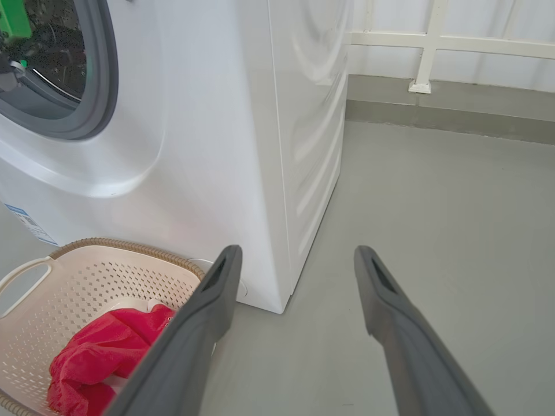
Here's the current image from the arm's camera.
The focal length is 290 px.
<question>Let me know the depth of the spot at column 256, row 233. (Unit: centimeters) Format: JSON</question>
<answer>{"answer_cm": 30.4}</answer>
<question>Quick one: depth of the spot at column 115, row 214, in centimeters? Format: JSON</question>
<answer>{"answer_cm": 39.4}</answer>
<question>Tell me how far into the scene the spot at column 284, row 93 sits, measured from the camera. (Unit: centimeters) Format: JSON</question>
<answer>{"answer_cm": 25.3}</answer>
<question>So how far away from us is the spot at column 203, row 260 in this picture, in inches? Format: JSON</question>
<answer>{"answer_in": 15.3}</answer>
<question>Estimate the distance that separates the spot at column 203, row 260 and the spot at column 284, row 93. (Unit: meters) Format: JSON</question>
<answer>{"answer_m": 0.247}</answer>
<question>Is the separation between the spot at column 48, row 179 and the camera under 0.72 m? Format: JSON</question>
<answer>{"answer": true}</answer>
